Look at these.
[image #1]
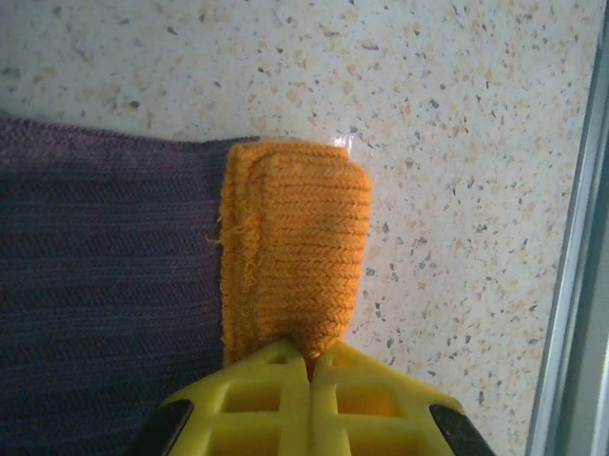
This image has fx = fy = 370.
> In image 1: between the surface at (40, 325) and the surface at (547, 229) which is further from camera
The surface at (547, 229)
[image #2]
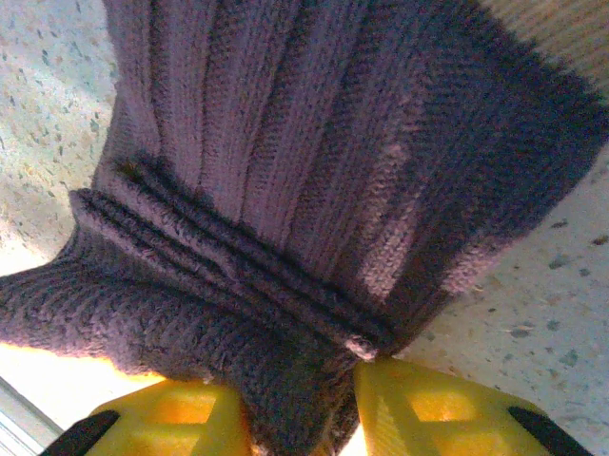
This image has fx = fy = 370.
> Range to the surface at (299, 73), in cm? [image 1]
About 10.9 cm
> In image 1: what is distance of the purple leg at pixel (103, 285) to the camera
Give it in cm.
About 8.6 cm
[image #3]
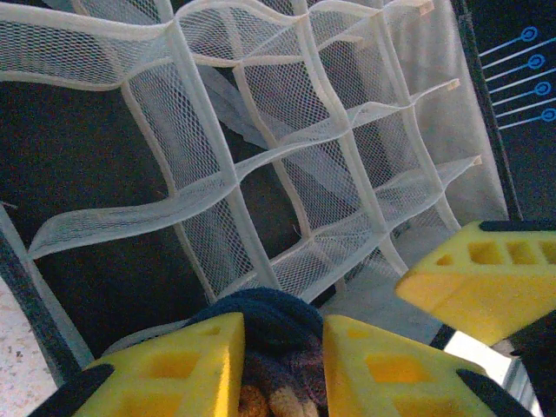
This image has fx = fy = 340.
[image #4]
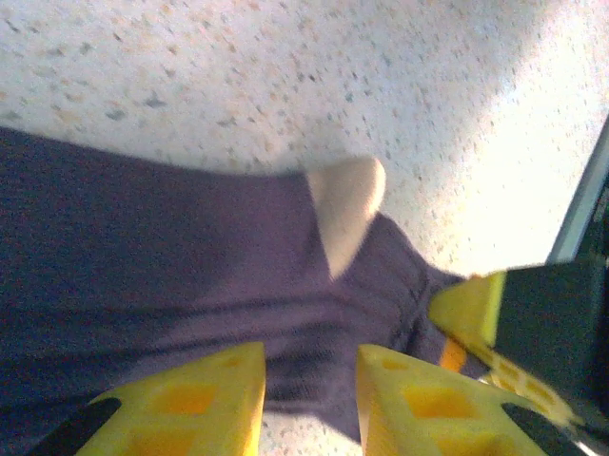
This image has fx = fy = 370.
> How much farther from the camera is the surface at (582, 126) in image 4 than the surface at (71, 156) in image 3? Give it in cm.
17.1 cm
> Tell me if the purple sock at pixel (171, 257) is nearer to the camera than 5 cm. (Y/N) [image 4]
N
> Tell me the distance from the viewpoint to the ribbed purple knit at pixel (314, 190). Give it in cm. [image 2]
About 6.7 cm
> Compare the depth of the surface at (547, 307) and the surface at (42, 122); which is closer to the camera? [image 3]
The surface at (547, 307)
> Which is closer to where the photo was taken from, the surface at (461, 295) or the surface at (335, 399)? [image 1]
The surface at (335, 399)
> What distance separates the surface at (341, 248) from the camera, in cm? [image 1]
About 8.6 cm
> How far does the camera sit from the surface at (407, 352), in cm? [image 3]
About 6.9 cm
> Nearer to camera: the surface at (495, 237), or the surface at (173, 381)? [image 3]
The surface at (173, 381)
